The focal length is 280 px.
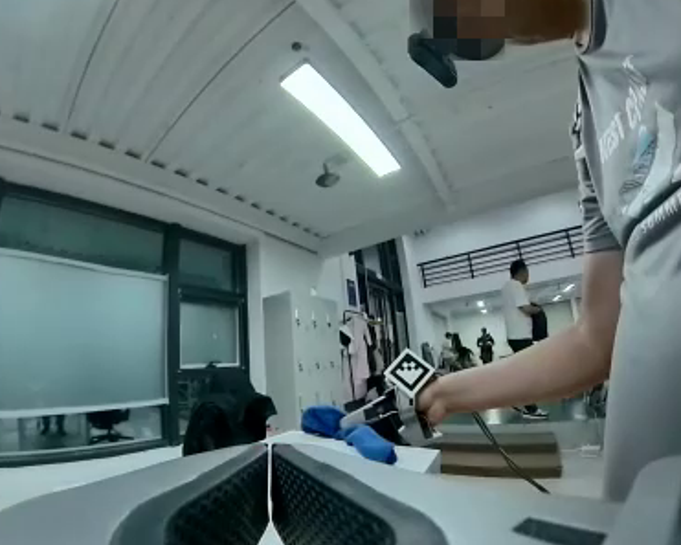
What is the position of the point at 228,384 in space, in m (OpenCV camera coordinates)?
(-0.488, 0.503, 1.102)

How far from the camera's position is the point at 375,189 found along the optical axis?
3.198 meters

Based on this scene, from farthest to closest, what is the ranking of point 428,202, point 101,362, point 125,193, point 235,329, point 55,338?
point 428,202, point 235,329, point 125,193, point 101,362, point 55,338

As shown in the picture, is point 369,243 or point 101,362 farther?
point 369,243

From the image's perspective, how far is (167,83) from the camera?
4.732ft

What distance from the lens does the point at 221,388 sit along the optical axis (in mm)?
1034

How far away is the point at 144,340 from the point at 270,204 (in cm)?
204.8

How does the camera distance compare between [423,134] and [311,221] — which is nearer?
[423,134]

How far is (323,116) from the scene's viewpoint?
1607 millimetres

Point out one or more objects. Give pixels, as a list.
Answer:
- cloth (371, 444)

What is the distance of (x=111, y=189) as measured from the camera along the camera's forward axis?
181.6 centimetres

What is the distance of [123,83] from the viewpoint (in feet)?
4.276

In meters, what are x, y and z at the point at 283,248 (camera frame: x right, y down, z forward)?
(-0.728, -0.321, 3.575)

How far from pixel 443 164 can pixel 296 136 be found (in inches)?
60.74

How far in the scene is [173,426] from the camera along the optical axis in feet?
6.581

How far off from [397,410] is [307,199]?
297.6 cm

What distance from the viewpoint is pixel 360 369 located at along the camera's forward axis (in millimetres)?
3964

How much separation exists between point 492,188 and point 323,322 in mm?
2497
